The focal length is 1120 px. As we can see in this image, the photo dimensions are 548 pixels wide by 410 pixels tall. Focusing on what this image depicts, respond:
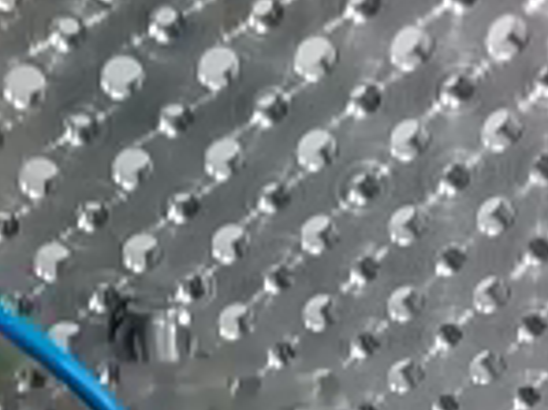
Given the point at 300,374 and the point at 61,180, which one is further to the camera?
the point at 300,374

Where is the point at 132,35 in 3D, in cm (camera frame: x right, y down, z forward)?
(-2.9, -3.4, 23.2)

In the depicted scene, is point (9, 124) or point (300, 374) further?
point (300, 374)

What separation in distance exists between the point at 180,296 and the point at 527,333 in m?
0.085

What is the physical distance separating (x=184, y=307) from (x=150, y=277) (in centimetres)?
1.1

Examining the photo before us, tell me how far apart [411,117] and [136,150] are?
6.0 centimetres

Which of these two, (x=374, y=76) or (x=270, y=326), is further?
(x=270, y=326)

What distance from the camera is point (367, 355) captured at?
10.62 inches

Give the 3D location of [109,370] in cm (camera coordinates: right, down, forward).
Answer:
(-3.9, 3.9, 26.3)

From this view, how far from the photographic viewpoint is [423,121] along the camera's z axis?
24.8 centimetres

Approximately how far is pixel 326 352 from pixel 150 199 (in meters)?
0.058

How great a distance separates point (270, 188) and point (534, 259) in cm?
6.5

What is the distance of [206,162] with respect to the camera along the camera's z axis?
244 mm

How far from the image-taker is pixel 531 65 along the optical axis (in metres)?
0.246

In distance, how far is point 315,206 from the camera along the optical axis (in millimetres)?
252

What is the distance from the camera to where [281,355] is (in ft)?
0.881

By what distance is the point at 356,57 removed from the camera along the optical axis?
240 mm

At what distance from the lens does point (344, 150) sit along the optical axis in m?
0.248

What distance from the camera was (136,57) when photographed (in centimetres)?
23.4

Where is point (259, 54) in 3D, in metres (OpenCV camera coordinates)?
(-0.003, -0.031, 0.237)

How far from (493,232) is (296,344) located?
52 millimetres
